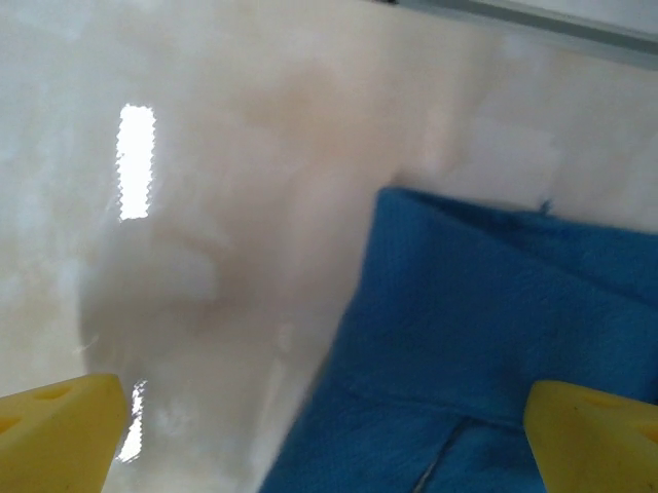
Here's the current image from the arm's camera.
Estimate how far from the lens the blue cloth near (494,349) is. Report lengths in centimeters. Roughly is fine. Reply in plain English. The blue cloth near (494,349) sits 9 cm from the camera.
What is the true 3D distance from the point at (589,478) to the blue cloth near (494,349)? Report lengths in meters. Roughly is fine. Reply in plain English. The Euclidean distance from the point at (589,478) to the blue cloth near (494,349) measures 0.03 m.
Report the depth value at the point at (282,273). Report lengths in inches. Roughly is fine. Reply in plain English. The camera is separated from the point at (282,273) by 4 in.
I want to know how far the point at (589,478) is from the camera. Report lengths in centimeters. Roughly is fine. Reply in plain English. The camera sees the point at (589,478) at a depth of 7 cm.
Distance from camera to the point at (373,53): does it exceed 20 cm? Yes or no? no
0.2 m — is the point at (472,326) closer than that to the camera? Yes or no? yes
